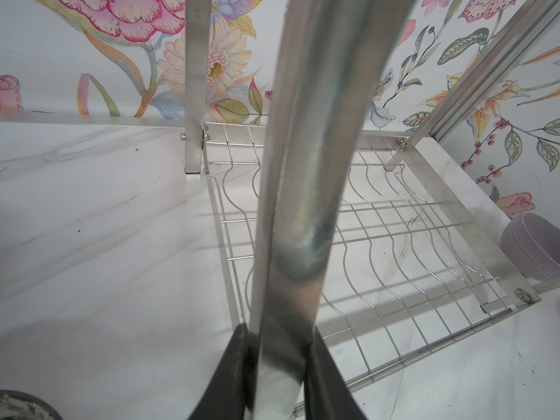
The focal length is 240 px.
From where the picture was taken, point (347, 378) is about 0.241 m away.
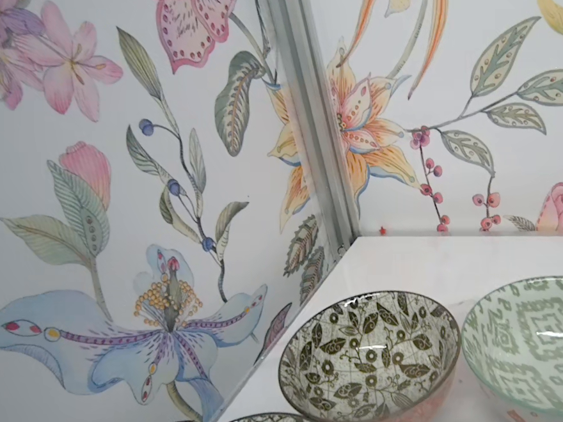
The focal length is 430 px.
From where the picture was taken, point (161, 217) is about 0.388 m away.
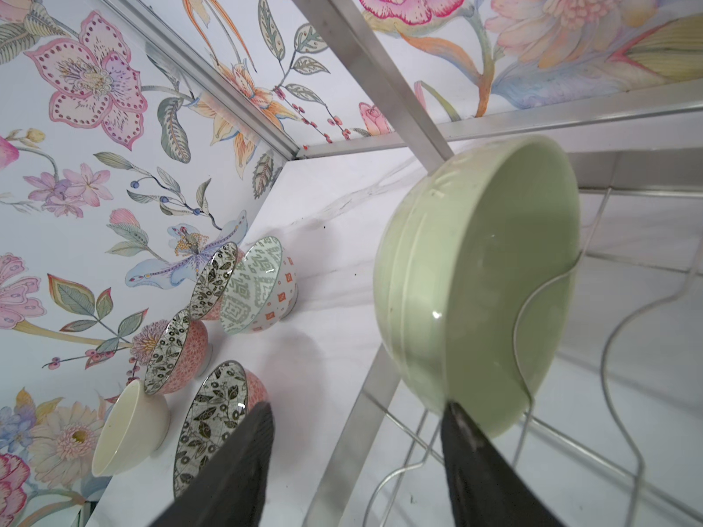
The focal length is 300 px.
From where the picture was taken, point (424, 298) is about 0.091 m away.
